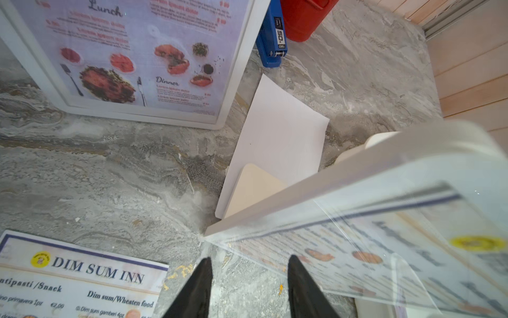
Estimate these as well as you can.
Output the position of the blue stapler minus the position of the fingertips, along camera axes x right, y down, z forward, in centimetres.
(3.0, -21.3, 16.0)
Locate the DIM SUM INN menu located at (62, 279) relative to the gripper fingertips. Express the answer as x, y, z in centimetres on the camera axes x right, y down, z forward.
(-17.0, 4.9, 6.6)
